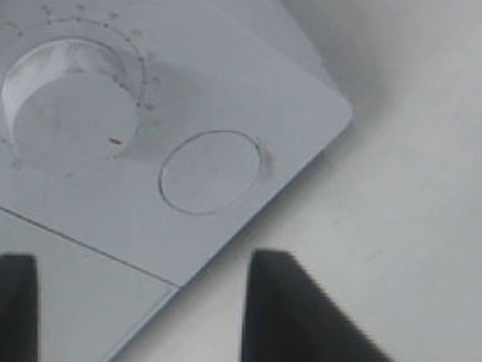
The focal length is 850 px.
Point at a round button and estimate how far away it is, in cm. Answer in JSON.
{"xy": [208, 172], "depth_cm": 28.5}
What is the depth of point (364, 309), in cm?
27.1
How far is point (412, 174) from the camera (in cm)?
28.1
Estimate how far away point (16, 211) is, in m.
0.275
